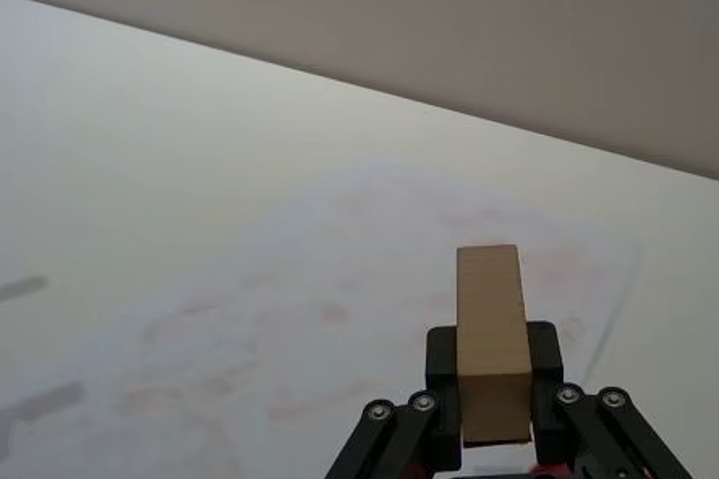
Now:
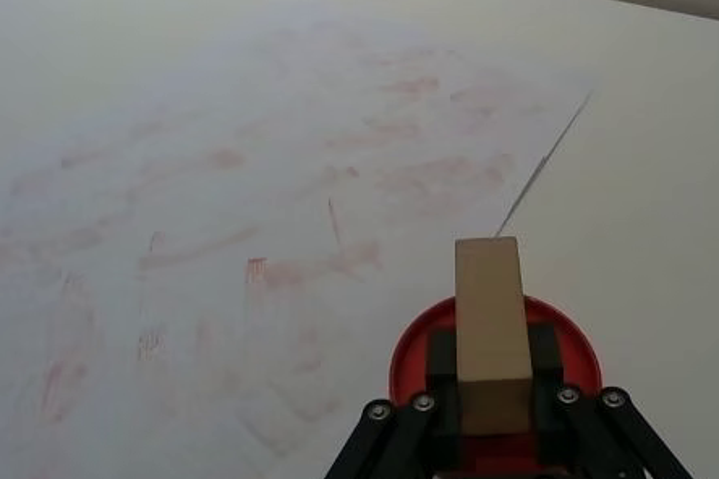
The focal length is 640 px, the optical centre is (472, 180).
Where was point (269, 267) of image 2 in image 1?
hidden
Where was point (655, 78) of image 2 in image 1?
[712, 246]
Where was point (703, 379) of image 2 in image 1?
out of view
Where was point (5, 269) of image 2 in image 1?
[175, 402]
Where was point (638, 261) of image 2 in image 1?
out of view
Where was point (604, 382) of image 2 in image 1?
out of view
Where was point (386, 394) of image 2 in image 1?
out of view
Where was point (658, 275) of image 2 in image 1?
out of view
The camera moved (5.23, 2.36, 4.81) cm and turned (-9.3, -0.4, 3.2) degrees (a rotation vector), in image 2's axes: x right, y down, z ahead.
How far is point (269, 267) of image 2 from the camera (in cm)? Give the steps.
In image 1: hidden, so can't triangulate
Depth: about 23.8 cm
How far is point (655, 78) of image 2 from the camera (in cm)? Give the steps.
In image 1: (712, 246)
Lens distortion: small
With the camera's turn undone = (712, 246) rotated by (9.3, 0.4, -3.2) degrees = (717, 128)
Shift in x = 717 - 655 = 62 px
Pixels from centre = 717 - 472 = 245 px
Depth = (focal length * move right - pixels from centre * move ahead) / shift = (640 * 5.23 - 245 * 4.81) / 62 = (3347.2 - 1178.45) / 62 = 2168.75 / 62 = 35.0 cm
